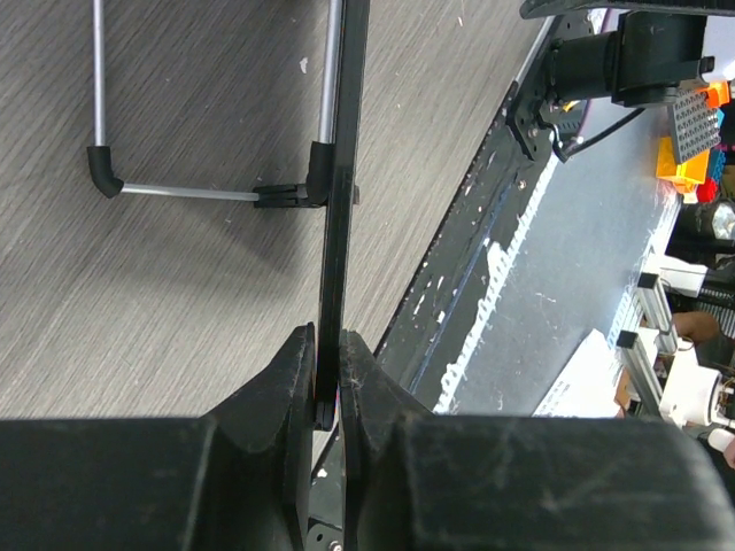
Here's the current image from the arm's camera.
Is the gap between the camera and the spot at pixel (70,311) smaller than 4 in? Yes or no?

no

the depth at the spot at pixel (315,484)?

15.1 in

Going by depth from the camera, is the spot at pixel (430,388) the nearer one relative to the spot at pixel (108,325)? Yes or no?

no

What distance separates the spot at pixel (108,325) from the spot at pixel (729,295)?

153.9 in

